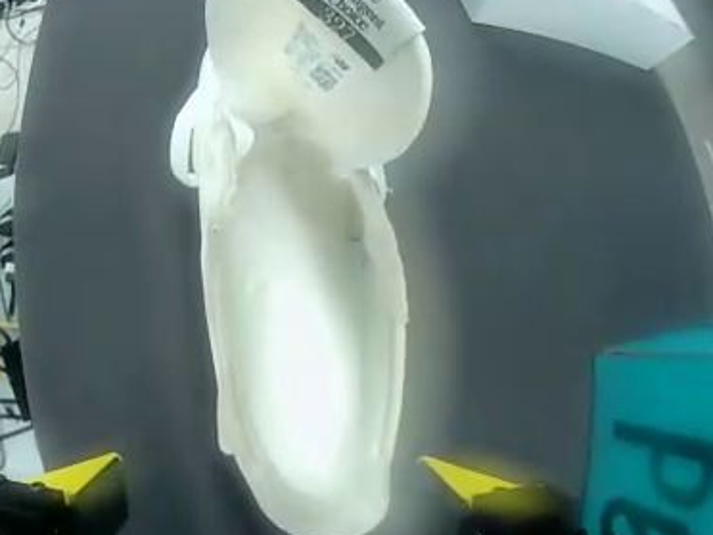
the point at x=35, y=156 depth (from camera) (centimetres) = 20.9
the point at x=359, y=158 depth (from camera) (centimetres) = 14.5
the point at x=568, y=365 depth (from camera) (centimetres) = 27.3
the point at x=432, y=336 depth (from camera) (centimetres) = 25.0
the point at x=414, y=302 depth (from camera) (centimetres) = 25.1
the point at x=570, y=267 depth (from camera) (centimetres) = 28.5
